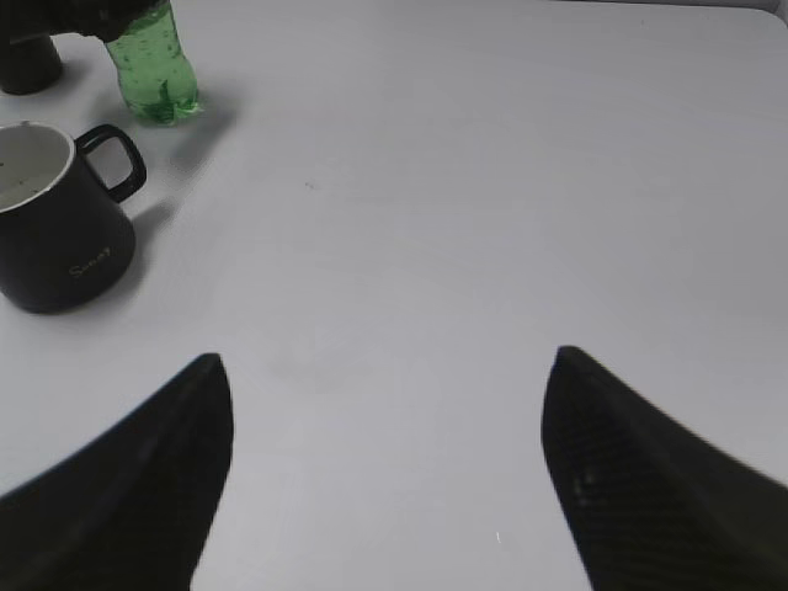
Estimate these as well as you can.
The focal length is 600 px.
How far sideways must you move the gripper to be aligned with the mug at <67, 233>?
A. 18.2 cm left
B. 18.2 cm right
A.
how much further does the gripper need to advance to be level with the mug at <67, 233>
A. 23.4 cm
B. 12.1 cm
A.
